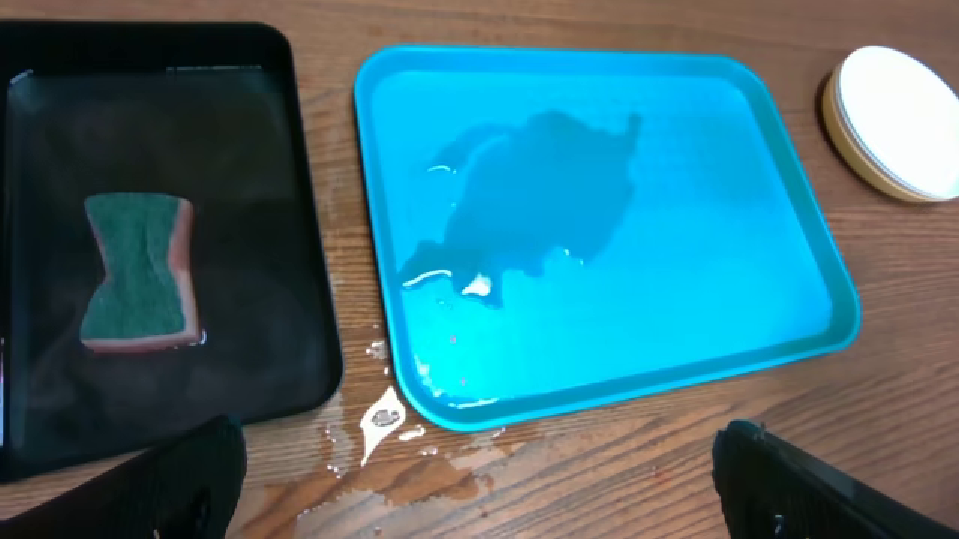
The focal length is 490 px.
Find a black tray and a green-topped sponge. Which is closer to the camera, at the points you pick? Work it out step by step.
Black tray: pixel (152, 107), depth ~ 33.8 cm
Green-topped sponge: pixel (141, 319), depth ~ 27.2 cm
Depths: 27.2 < 33.8
Closer to the camera: green-topped sponge
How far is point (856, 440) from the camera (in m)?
0.403
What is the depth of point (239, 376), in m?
0.299
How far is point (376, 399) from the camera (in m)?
0.318
